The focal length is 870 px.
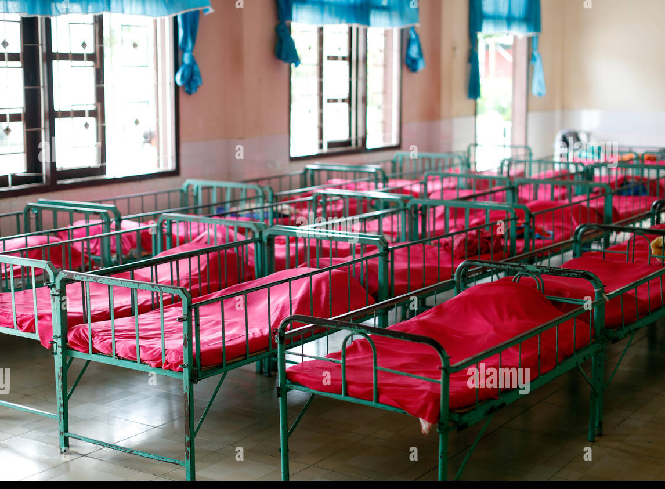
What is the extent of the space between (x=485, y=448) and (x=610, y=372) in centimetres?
148

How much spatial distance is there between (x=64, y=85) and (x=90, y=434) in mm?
3593

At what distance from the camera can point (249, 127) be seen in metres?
8.42

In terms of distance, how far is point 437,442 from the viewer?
13.7 ft

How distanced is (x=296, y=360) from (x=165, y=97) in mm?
3430

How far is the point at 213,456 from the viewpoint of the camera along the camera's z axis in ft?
13.2

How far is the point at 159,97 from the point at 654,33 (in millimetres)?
7972

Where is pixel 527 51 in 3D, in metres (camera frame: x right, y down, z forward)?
(2.91, -2.87, 13.00)

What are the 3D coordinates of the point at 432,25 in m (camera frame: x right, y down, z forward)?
(1.24, -2.73, 10.91)

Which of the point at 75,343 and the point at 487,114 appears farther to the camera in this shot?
the point at 487,114

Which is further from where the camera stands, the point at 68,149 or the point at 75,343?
the point at 68,149

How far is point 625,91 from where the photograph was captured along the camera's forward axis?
1293cm

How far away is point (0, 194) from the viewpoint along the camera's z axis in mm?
6393

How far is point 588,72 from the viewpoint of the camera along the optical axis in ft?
43.5

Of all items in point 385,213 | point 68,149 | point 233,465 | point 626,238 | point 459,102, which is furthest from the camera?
point 459,102

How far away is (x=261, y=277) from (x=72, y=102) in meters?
2.84

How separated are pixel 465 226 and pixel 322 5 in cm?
366

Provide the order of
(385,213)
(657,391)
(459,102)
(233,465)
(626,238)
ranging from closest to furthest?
(233,465) → (657,391) → (385,213) → (626,238) → (459,102)

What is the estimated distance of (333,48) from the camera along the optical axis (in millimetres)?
9700

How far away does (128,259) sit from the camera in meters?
6.09

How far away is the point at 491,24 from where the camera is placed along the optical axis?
1173 cm

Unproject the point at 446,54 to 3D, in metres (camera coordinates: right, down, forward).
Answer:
(1.45, -2.41, 11.07)
